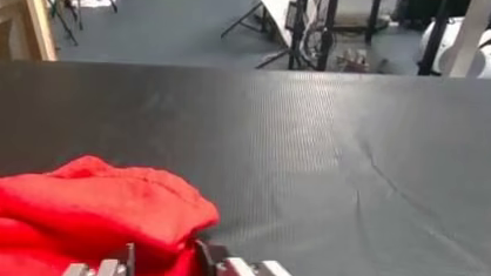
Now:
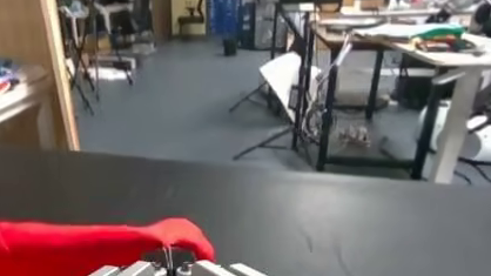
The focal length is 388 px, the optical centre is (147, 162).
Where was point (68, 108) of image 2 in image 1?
[42, 25]
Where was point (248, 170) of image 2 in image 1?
[248, 72]
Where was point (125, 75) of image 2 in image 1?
[109, 2]
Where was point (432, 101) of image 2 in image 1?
[441, 15]
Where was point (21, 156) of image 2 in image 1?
out of view
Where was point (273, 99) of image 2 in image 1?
[267, 22]
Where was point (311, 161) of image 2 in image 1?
hidden
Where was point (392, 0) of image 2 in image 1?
out of view
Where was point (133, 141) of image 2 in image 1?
hidden
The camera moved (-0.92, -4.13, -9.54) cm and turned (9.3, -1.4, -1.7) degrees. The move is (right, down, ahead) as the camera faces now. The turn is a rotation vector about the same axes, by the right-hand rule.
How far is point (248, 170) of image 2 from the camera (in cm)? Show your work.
Match in image 1: (248, 72)
Lens distortion: small
Without the rotation = (248, 72) rotated by (-9.3, 1.4, 1.7) degrees = (257, 139)
Disparity in y = 139 - 170 = -31 px
Pixels from centre = 139 - 162 = -23 px
Depth = (focal length * move down - pixels from centre * move ahead) / disparity = (388 * (-4.13) - (-23) * (-9.54)) / (-31) = (-1602.44 - 219.42) / (-31) = -1821.86 / (-31) = 58.8 cm
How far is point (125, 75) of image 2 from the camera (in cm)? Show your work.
Match in image 1: (109, 2)
Lens distortion: small
Without the rotation = (109, 2) rotated by (-9.3, 1.4, 1.7) degrees = (124, 71)
Disparity in y = 71 - 75 = -4 px, too small to triangulate
Depth ≈ 470.1 cm
